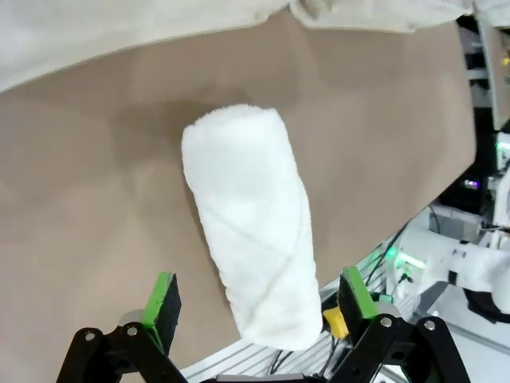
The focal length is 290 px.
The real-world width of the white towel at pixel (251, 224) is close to 9 centimeters.
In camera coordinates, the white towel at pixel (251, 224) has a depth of 20 centimeters.
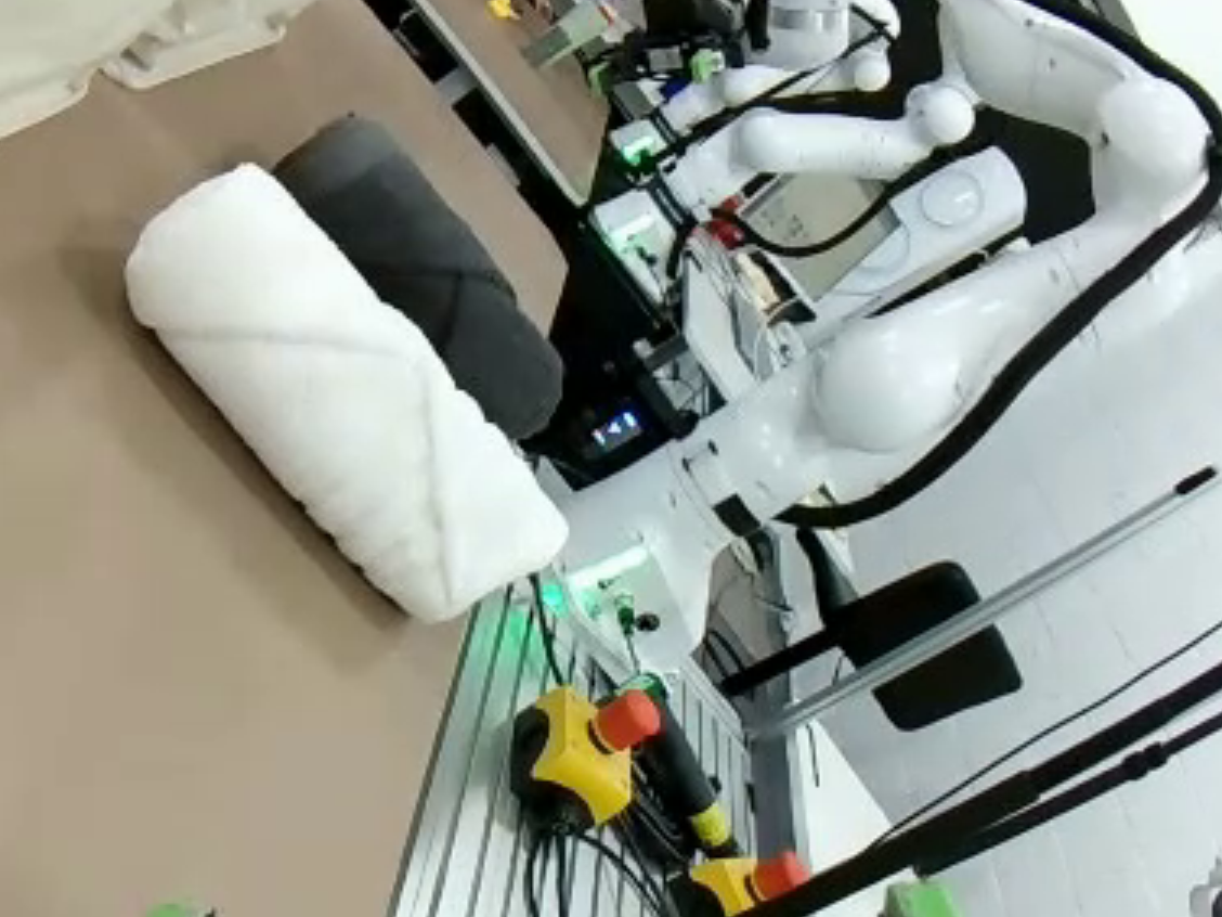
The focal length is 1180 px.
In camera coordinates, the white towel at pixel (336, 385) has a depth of 46 centimeters.
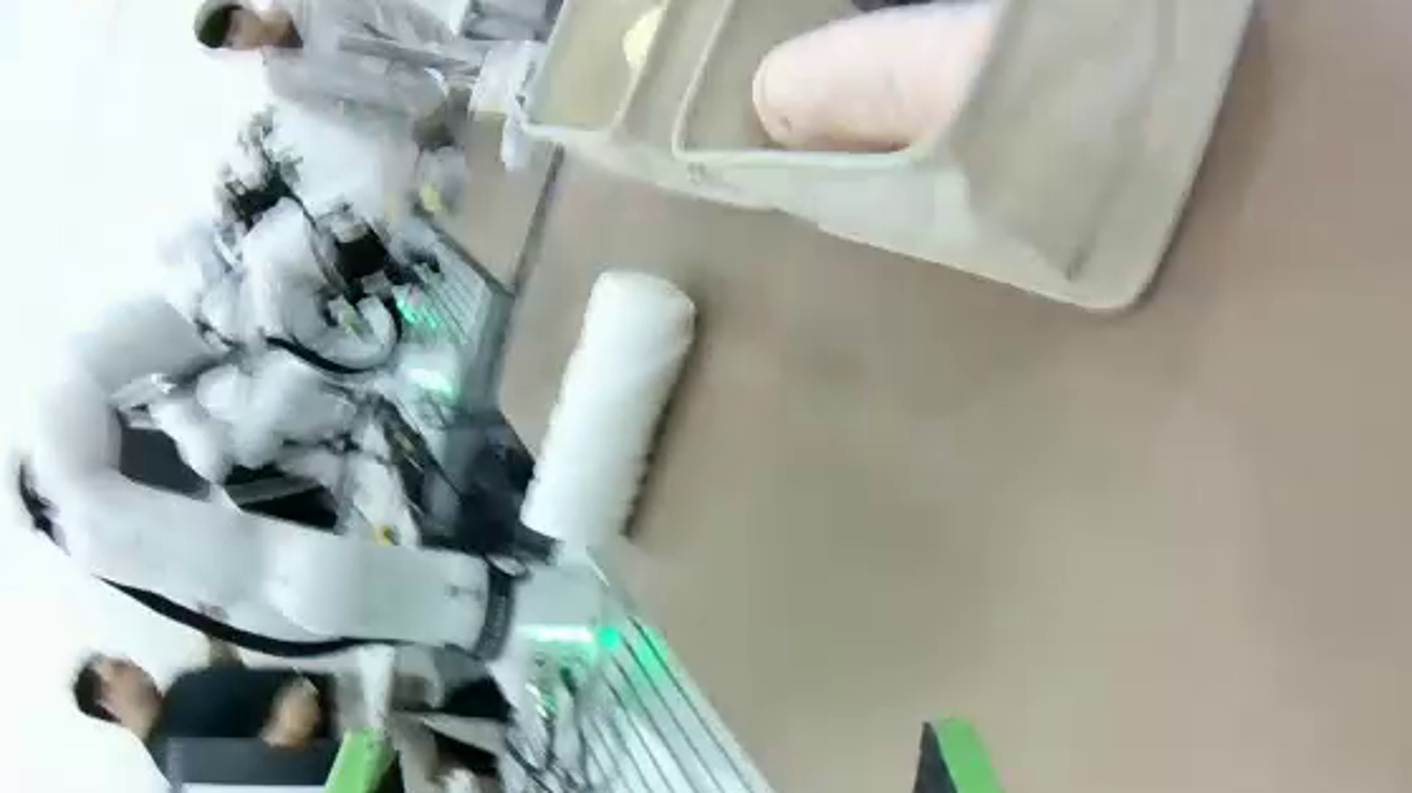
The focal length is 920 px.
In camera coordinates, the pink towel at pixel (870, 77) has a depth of 42 centimeters.
